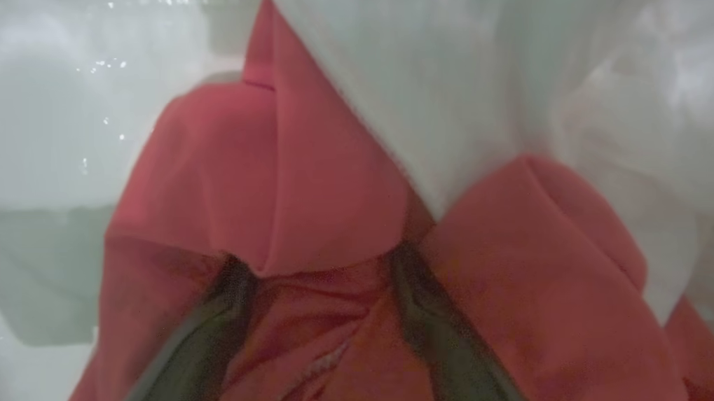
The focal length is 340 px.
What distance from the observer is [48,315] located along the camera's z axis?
0.100 m

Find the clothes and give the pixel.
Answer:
(307, 179)

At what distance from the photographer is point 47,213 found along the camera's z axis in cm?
9.1

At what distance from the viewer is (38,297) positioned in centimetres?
9.8

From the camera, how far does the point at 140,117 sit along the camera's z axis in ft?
0.290

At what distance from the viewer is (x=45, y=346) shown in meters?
0.103

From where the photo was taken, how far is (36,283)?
97 mm

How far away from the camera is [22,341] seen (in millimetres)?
101
